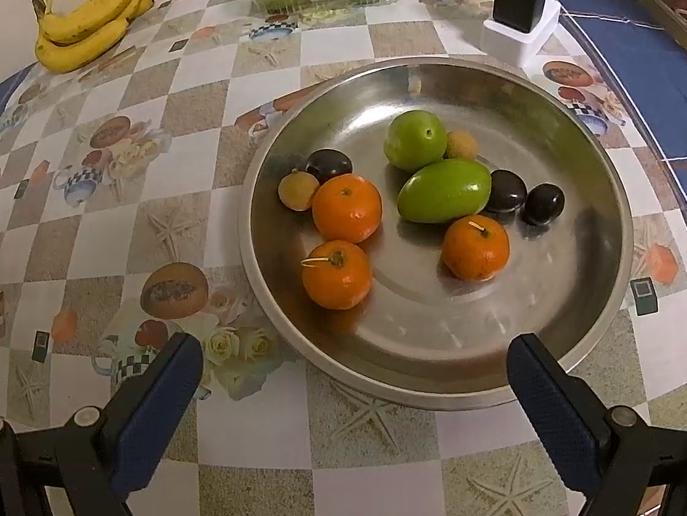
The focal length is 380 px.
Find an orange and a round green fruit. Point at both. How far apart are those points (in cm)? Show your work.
Orange: pixel (345, 203), depth ≈ 20.5 cm
Round green fruit: pixel (416, 133), depth ≈ 20.7 cm
Gap in the image plane ≈ 5.7 cm
Depth gap = 20.7 - 20.5 = 0.2 cm
Total distance = √(gap in the image plane² + depth gap²) = √(5.7² + 0.2²) = 5.7 cm
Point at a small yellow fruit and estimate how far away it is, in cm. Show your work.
Location: (297, 189)
Edge pixels: (289, 207), (305, 171)
Span in pixels = √((305 - 289)² + (207 - 171)²) = 39 px
Real span ≈ 2.4 cm
Distance = focal length · real span / span in pixels = 380 · 2.4 / 39 = 23.4 cm
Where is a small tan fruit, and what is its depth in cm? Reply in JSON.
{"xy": [461, 145], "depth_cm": 23.2}
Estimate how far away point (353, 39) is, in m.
0.330
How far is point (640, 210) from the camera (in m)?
0.217
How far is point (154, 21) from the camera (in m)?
0.419
